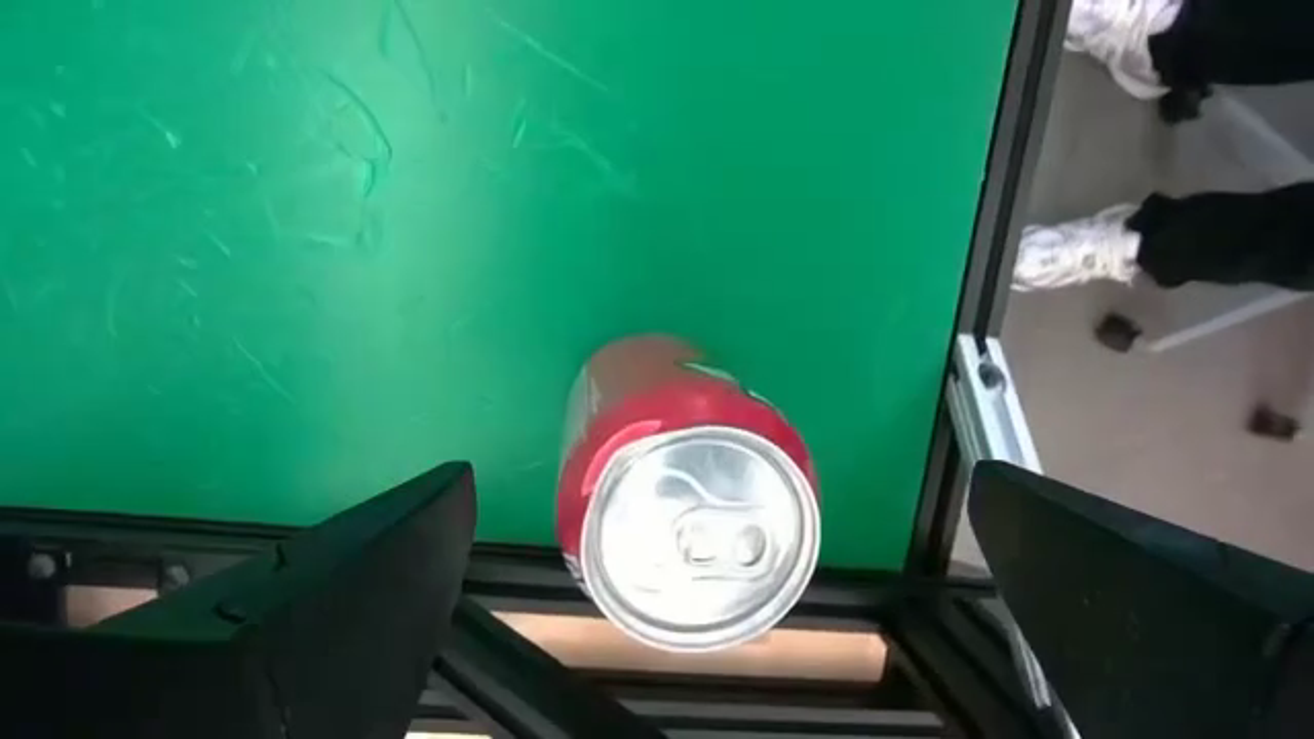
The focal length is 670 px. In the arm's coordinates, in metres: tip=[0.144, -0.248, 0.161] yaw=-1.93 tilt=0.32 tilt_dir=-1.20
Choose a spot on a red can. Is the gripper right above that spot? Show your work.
Red can: at (688, 503)
Spot straight below the gripper: (686, 457)
Gap right in the image ≈ 0.000 m
Gap up in the image ≈ -0.009 m
Image right, in the arm's axes = (cos(yaw), sin(yaw)) = (cos(-1.93), sin(-1.93)) = (-0.352, -0.936)
Image up, in the arm's axes = (-sin(yaw), cos(yaw)) = (0.936, -0.352)
Move = gap right × image right + gap up × image up = 0.000 × (-0.352, -0.936) + (-0.009) × (0.936, -0.352) = (-0.008, 0.003) m
New position = tip + move = (0.144, -0.248) + (-0.008, 0.003) = (0.136, -0.245) m
Distance to move = √((-0.008)² + 0.003²) = 0.009 m
Lined up (within 0.02 m)? 0.009 < 0.02, so yes
